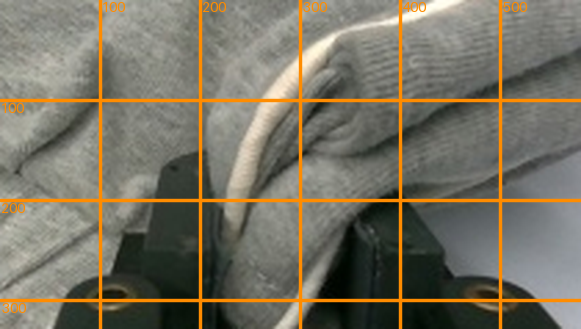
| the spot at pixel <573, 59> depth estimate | 8 cm |
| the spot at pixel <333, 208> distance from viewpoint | 8 cm |
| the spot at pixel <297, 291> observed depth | 8 cm |
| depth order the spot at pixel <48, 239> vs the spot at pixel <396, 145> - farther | The spot at pixel <48, 239> |
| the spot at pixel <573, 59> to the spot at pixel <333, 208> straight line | 4 cm |
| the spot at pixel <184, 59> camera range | 10 cm |
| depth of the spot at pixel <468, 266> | 12 cm |
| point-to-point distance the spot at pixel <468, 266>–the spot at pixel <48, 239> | 8 cm |
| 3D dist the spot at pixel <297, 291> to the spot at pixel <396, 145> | 2 cm |
